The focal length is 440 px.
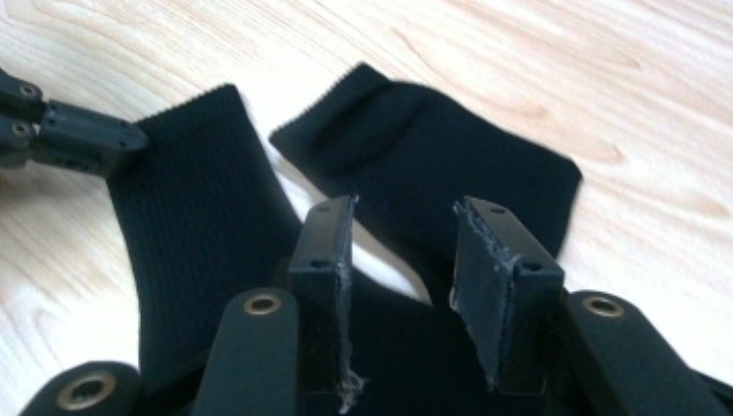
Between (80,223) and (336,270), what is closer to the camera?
(336,270)

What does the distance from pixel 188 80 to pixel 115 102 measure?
0.131 feet

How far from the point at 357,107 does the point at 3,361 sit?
0.597ft

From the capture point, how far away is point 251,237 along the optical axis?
0.629 ft

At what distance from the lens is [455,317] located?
17.8 cm

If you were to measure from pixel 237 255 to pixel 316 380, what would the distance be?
0.393 ft

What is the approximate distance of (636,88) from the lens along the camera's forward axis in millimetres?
236

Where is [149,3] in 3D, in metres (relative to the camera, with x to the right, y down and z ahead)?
(-0.134, -0.127, 0.273)

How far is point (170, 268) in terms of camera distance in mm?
186

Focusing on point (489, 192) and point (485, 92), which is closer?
point (489, 192)

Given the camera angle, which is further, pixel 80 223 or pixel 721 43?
pixel 721 43

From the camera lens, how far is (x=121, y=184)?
8.09 inches

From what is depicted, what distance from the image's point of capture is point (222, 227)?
0.194 metres

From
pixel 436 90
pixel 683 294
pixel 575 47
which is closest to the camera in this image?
pixel 683 294

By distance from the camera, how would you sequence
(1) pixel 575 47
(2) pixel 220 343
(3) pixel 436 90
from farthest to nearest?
(1) pixel 575 47, (3) pixel 436 90, (2) pixel 220 343

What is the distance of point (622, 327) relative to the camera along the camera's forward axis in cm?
6.3

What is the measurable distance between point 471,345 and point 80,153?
0.178 metres

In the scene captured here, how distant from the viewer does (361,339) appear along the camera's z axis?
0.174 meters

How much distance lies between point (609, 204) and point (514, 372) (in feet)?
0.507

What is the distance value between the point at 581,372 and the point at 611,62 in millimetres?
236

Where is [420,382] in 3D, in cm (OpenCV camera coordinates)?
(2.1, 6.6, 16.7)

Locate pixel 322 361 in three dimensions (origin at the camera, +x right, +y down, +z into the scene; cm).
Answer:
(-0.8, 2.7, 7.7)

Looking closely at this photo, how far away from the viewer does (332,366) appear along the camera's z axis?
3.04 inches
